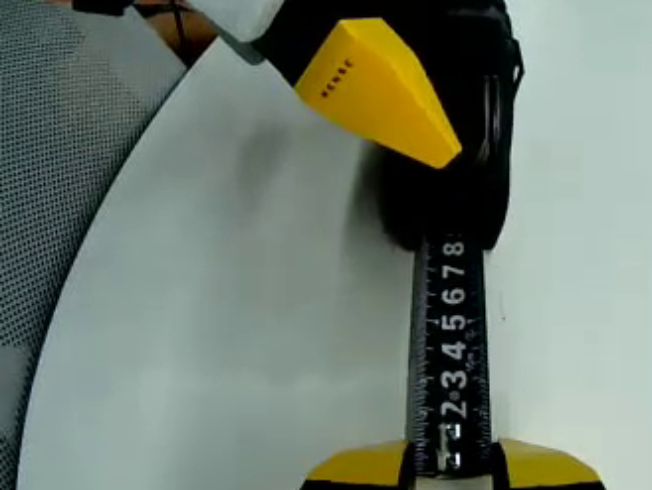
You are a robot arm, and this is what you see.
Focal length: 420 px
Input: What distance is pixel (137, 183) from the camera at, in cm? Roughly is fine.
Output: 25
Input: how far away is pixel (391, 278) from the camera in this shot
(in cm) Roughly is fine.
Output: 16
Input: For this image, determine the depth of pixel (569, 143). (in cm) Roughly is fine.
Output: 18
Input: what is distance of pixel (217, 239) to the camera
(in cm) Roughly is fine.
Output: 20
Input: How far apart are pixel (498, 304) and pixel (391, 278) in real space, point to point, in cm? Roughly is fine.
Output: 4
Input: Could you tell me how far apart pixel (217, 239) and pixel (137, 183) really are, in cm? Roughly is fine.
Output: 9
Input: How far do you reckon pixel (383, 326) is from pixel (569, 143), in cm? Roughly is fine.
Output: 13
Input: Could you estimate how far pixel (367, 391) is from the camera, in cm? Roughly is fine.
Output: 14
